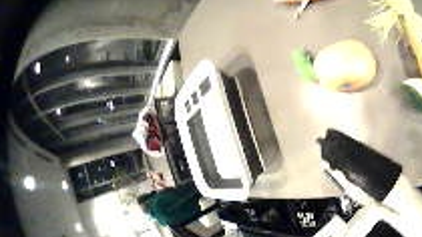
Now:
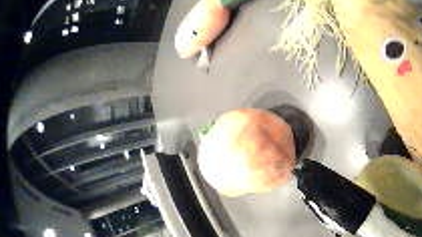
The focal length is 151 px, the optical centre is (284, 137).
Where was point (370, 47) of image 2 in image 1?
[417, 37]
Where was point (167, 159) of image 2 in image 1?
[228, 79]
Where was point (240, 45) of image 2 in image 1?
[338, 10]
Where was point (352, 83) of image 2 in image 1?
[401, 49]
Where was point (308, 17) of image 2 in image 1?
[387, 15]
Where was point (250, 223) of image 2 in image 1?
[301, 135]
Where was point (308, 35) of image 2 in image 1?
[385, 22]
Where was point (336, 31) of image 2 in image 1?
[399, 26]
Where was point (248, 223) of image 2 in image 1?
[299, 135]
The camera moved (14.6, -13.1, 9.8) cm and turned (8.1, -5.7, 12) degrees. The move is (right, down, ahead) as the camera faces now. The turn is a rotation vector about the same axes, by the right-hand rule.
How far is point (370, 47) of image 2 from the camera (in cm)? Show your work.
Same point in image 1: (417, 37)
Lens distortion: too large to triangulate
Estimated depth ≈ 5.9 cm
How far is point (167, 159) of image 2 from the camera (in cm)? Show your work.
Same point in image 1: (228, 79)
Lens distortion: too large to triangulate
Estimated depth ≈ 31.4 cm
